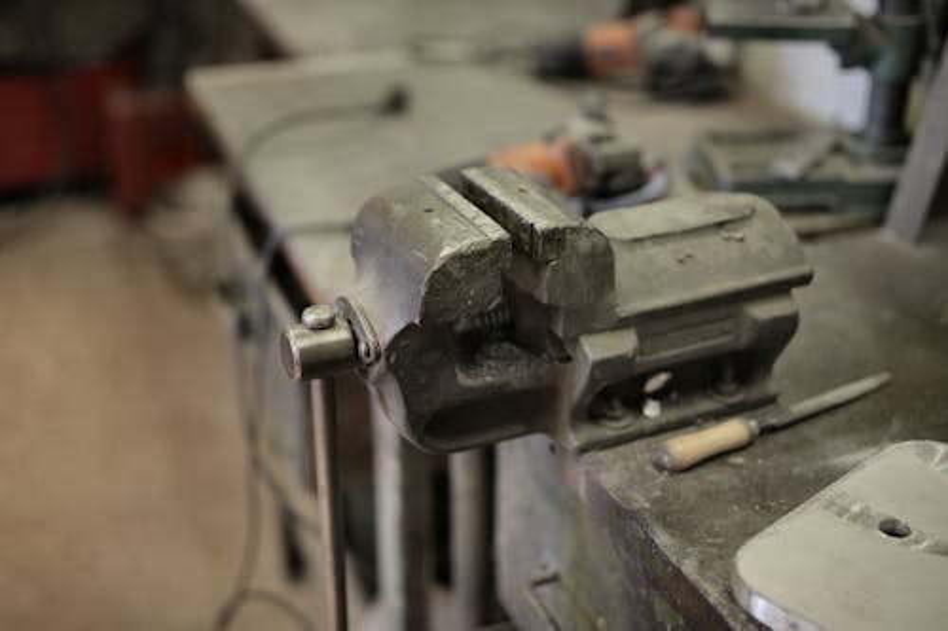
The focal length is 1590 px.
the metal rod at (330, 506) camera distance:
1.3 m
camera range to pixel (127, 376):
3.1 m
the electrical cord at (323, 114) depth:
2.1 m
the hand tool at (753, 429) camera depth:
1.4 m
viewer distance to pixel (442, 268):
1.2 m
pixel (548, 235) camera depth:
1.2 m
